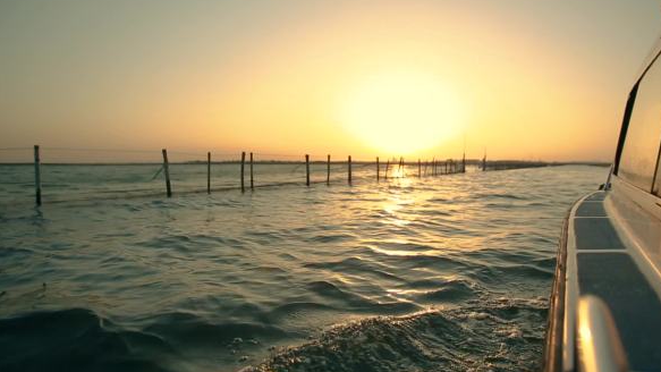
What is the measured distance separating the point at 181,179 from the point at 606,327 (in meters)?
42.2

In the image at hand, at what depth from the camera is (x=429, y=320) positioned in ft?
11.9

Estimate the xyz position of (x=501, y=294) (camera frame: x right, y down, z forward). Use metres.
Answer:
(1.90, 1.20, 4.39)

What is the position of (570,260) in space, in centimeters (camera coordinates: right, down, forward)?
(155, 48, 252)

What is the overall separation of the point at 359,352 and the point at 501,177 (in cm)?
3785

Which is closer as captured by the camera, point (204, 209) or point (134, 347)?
point (134, 347)

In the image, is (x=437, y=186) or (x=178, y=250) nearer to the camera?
(x=178, y=250)

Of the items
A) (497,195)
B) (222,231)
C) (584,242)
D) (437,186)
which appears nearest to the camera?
(584,242)

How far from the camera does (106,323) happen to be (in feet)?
12.0

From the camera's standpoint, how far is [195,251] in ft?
22.0

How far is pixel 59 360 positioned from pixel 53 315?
1.00m

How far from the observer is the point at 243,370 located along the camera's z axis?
280cm

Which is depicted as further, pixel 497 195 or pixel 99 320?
pixel 497 195

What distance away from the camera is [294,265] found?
568 cm

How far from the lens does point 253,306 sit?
407 centimetres

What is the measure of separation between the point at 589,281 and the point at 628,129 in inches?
122

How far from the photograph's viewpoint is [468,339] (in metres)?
3.26

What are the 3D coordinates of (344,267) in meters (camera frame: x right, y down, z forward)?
(0.20, 1.12, 5.58)

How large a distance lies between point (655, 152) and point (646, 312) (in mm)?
1373

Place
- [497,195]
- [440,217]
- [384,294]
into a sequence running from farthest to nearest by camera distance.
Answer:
[497,195] > [440,217] > [384,294]

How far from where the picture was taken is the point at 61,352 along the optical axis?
10.3ft

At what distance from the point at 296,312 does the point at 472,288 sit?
2.07 m

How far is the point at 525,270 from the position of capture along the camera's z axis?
530 cm
